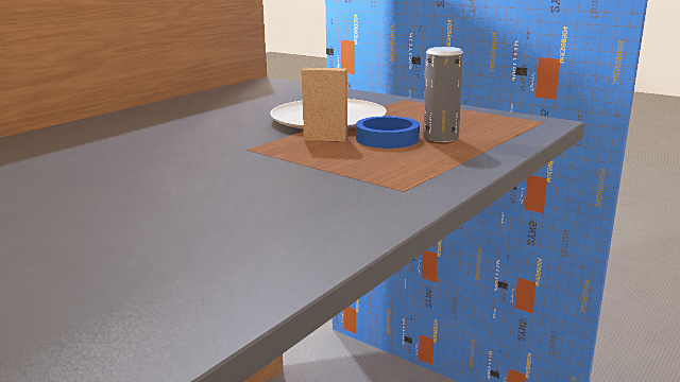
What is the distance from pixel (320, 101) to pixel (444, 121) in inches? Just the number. 7.2
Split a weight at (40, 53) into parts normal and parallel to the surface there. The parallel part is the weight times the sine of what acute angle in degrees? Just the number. 90
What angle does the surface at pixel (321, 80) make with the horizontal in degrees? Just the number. 90
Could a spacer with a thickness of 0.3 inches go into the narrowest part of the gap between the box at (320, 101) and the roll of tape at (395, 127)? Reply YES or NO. YES.
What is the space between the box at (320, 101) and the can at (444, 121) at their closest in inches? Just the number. 4.5
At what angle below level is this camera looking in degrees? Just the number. 21
